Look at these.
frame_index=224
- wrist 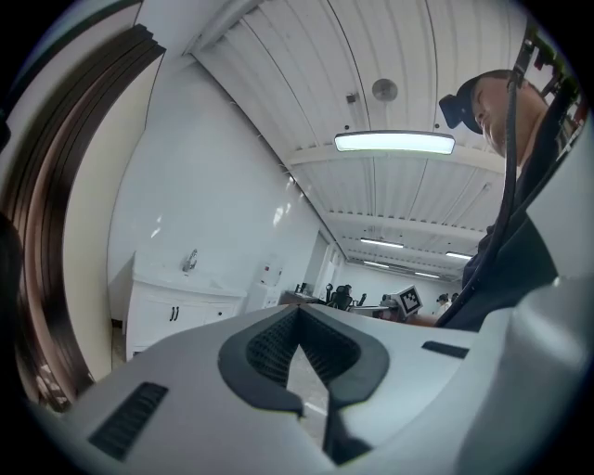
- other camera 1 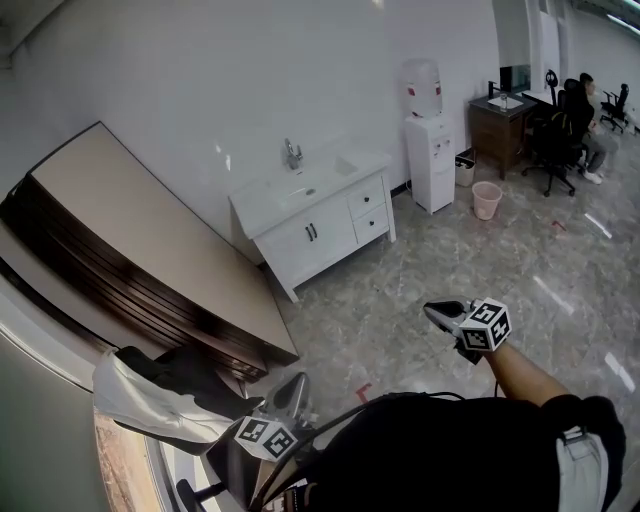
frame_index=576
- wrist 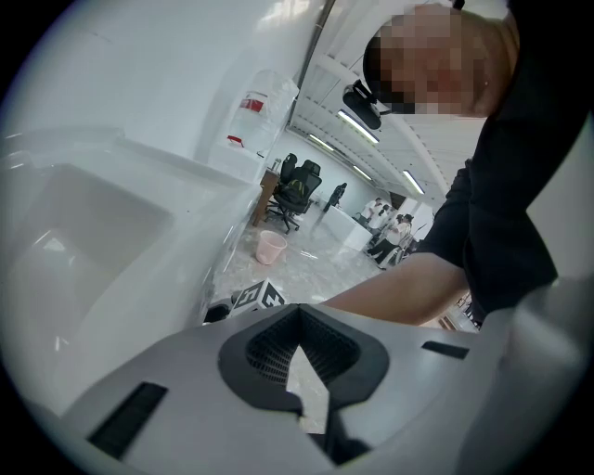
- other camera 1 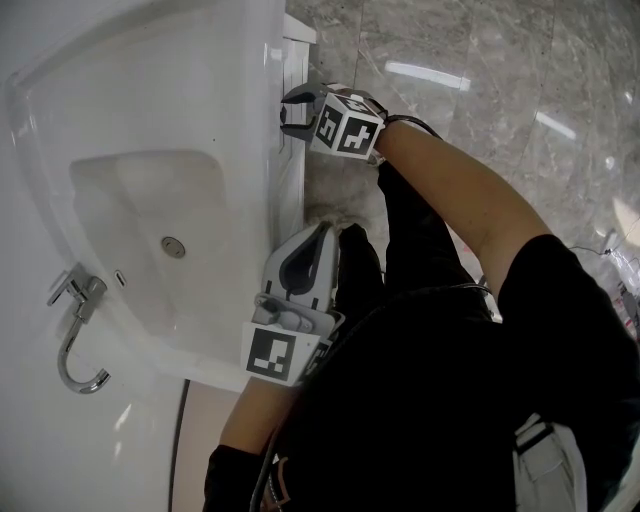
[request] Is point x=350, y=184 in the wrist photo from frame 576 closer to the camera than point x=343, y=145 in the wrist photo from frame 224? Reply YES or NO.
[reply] NO
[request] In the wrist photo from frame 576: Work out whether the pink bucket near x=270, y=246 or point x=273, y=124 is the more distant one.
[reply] the pink bucket near x=270, y=246
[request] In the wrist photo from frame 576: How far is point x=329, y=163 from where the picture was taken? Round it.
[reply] roughly 17 ft
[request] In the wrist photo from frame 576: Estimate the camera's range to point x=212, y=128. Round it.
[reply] roughly 2 ft
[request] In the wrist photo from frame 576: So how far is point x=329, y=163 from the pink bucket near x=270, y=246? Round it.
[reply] roughly 18 ft
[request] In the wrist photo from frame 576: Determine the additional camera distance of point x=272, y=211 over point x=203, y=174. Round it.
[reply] roughly 7 ft
